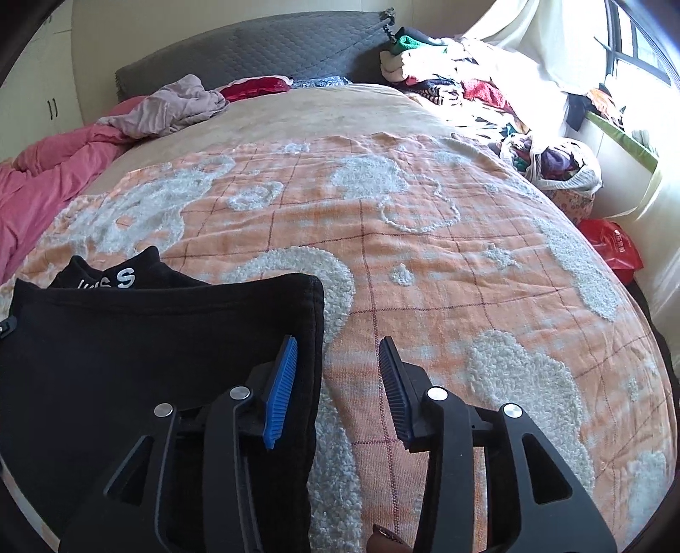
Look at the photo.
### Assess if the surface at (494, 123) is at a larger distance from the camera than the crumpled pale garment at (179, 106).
yes

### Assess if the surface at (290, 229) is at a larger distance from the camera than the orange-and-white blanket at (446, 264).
yes

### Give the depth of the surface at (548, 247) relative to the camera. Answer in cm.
That's 19.5 cm.

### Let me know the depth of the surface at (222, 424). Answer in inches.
Close to 2.3 in.

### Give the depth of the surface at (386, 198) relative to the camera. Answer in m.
Around 0.252 m.

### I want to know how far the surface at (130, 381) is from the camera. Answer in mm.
Roughly 110 mm.

